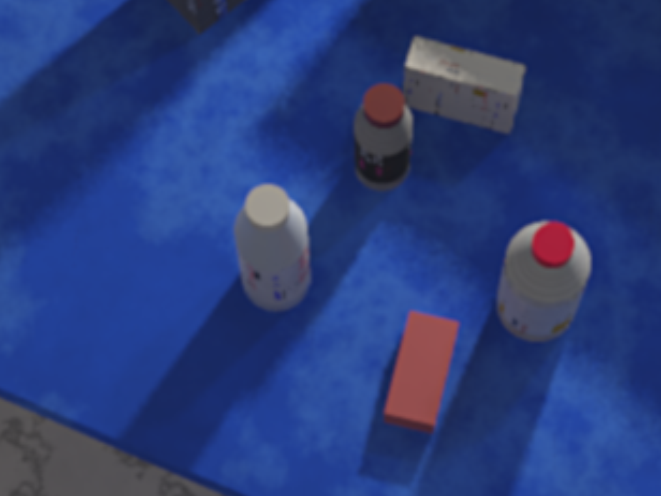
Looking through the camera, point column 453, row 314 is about 146cm away.
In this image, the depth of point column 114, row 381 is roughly 145cm.
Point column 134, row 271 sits 147cm from the camera.
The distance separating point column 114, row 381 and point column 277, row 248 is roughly 19cm.
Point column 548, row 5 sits 155cm from the camera.
